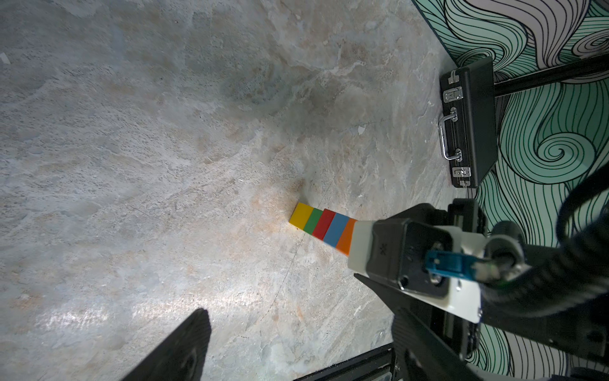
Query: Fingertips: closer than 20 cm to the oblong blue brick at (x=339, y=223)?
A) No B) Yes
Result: B
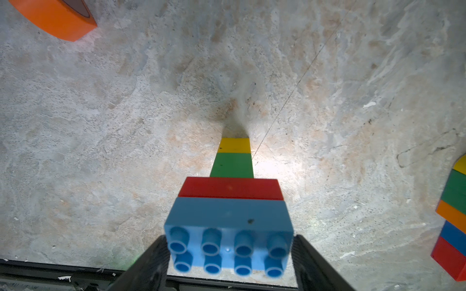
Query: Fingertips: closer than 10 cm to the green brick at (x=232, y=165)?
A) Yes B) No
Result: A
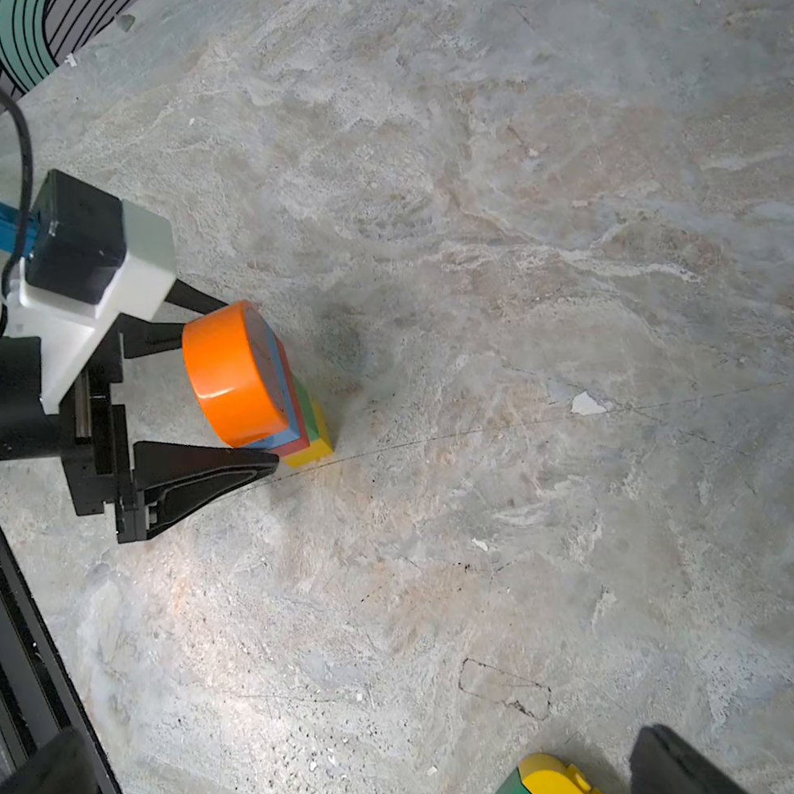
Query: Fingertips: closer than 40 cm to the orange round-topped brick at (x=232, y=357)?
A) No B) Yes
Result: B
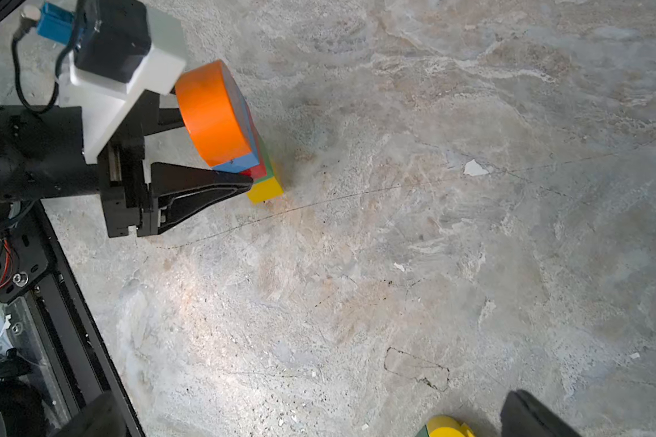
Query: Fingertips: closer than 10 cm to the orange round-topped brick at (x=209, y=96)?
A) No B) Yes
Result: A
